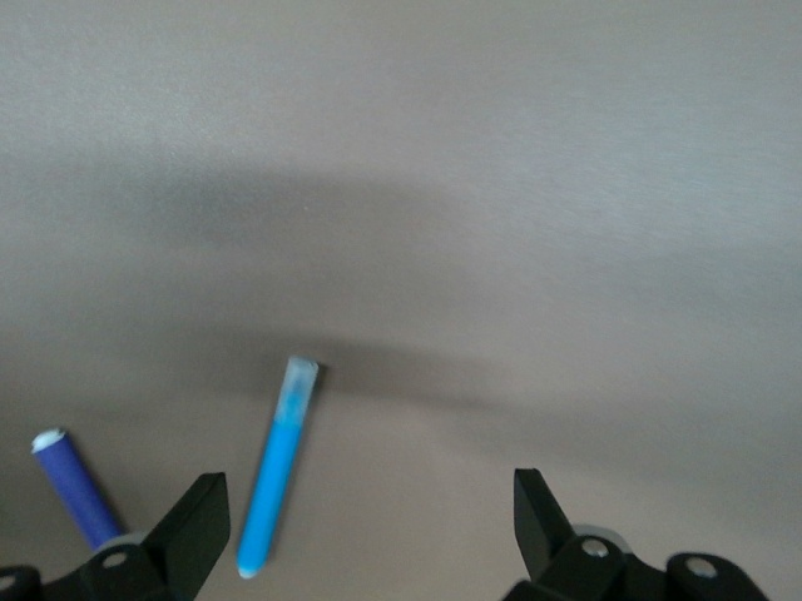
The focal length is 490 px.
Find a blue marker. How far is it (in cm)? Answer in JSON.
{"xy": [278, 482], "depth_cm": 25.6}
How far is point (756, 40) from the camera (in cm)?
20.7
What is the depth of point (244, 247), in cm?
24.0
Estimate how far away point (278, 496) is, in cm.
25.9
